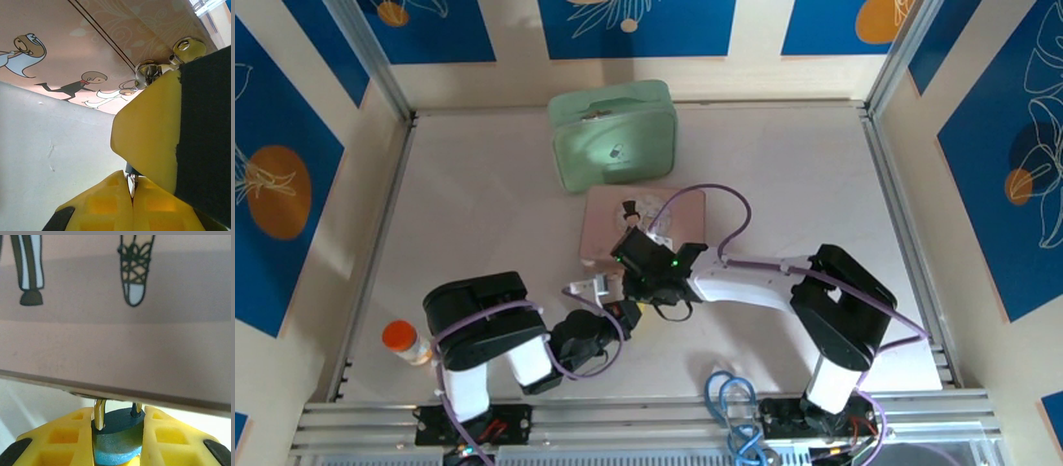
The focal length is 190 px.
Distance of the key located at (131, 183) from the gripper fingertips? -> 1.4 cm from the fingertips.
